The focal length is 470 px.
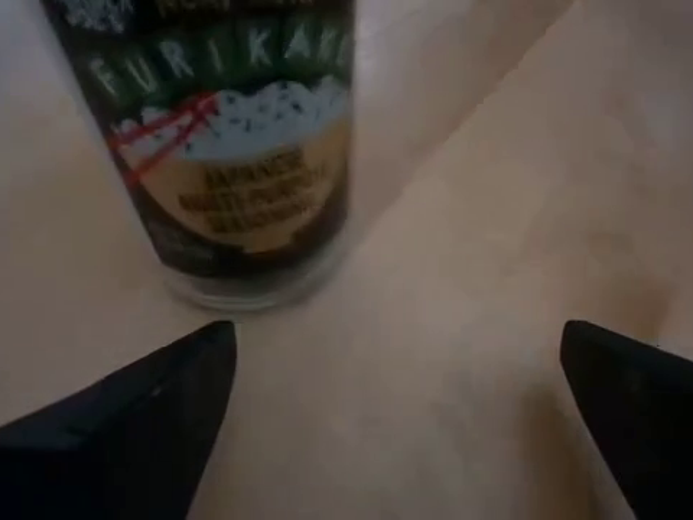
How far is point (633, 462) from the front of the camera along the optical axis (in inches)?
3.24

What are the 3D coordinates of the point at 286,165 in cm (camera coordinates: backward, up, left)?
(-9.3, 1.9, 1.2)

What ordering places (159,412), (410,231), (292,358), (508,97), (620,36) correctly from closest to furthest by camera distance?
(159,412), (292,358), (410,231), (508,97), (620,36)

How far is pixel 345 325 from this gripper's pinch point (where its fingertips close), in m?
0.02

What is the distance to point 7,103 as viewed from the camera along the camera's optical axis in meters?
0.19

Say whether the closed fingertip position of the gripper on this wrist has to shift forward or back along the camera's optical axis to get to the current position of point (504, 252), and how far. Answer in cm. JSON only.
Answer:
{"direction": "forward", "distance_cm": 3.6}

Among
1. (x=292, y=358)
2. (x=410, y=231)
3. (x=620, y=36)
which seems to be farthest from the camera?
(x=620, y=36)

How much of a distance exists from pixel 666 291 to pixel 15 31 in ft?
0.99

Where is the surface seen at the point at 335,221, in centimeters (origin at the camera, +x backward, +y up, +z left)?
(-12.1, 1.0, 0.3)

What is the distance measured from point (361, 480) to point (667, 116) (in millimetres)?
198

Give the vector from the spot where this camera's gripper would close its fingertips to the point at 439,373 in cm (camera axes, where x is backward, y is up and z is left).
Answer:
(-1.0, -0.9, -1.1)

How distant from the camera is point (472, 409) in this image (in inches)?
4.43

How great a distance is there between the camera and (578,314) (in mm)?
131

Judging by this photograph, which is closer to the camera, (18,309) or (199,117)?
(199,117)

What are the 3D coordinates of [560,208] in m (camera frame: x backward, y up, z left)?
(-0.158, 0.018, -0.074)

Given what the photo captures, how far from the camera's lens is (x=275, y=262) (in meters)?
0.11

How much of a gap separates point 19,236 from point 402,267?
0.390 feet

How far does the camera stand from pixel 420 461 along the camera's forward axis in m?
0.10

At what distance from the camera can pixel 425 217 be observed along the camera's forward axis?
155 millimetres

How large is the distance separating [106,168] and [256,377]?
10.2 centimetres

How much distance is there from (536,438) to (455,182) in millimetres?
91

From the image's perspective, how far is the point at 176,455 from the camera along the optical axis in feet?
0.26

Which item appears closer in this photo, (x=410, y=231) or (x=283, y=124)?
(x=283, y=124)

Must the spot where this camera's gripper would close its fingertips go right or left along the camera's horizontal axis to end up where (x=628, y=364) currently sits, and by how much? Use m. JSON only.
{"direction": "right", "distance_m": 0.038}

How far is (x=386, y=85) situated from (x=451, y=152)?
5.1 cm

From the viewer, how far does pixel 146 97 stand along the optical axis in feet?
0.25

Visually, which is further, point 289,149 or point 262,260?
point 262,260
